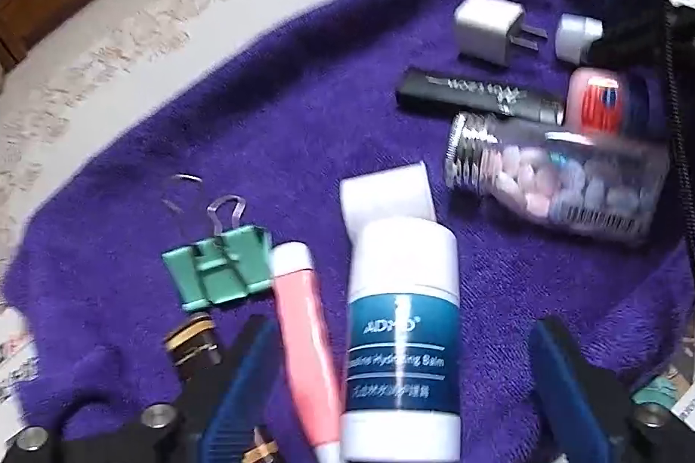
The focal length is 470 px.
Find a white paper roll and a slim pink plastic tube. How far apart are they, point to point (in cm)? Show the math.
White paper roll: at (384, 198), depth ≈ 15.8 cm
Slim pink plastic tube: at (305, 353), depth ≈ 15.0 cm
Gap across the image ≈ 5.9 cm
Depth gap = 15.8 − 15.0 = 0.8 cm
Total distance = √(gap across the image² + depth gap²) = √(5.9² + 0.8²) = 6.0 cm
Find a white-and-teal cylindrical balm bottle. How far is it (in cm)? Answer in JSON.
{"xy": [401, 349], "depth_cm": 12.4}
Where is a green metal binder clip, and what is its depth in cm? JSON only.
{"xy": [218, 266], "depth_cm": 17.1}
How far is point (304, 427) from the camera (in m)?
0.138
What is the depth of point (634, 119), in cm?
18.2
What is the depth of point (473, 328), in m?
0.159
